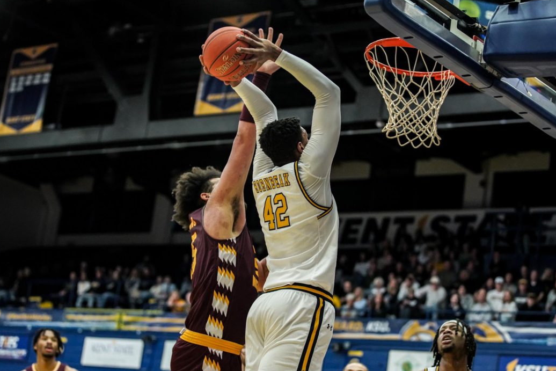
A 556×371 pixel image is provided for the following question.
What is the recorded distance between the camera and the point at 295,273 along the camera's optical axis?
4064 millimetres

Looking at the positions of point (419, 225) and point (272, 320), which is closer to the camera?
point (272, 320)

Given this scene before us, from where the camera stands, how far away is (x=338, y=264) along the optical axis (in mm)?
22876

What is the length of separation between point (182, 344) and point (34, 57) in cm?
1713

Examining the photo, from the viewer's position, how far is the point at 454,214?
2305cm

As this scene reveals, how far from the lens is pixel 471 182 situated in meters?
23.4

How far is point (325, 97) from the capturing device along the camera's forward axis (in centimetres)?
419

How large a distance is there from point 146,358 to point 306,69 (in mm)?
14657

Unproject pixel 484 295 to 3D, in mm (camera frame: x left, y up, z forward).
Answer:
(-4059, -2148, 16068)

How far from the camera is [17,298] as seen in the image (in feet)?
75.7

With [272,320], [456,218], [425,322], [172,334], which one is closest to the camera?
[272,320]

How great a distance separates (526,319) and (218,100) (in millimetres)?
7725

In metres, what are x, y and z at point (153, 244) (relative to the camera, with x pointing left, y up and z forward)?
(4.29, -2.02, 28.19)

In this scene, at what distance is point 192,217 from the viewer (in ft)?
15.8

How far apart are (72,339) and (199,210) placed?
50.1ft

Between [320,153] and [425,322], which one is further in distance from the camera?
[425,322]

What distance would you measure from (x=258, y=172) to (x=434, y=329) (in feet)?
35.5

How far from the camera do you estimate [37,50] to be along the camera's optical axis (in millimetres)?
20270

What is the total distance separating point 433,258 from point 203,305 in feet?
52.2

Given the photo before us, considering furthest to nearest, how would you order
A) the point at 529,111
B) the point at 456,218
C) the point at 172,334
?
the point at 456,218 > the point at 172,334 > the point at 529,111

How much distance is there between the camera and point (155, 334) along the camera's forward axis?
17.9 m

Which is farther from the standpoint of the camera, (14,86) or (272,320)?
(14,86)

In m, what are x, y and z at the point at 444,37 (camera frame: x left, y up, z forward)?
(-1.02, 0.91, 5.02)
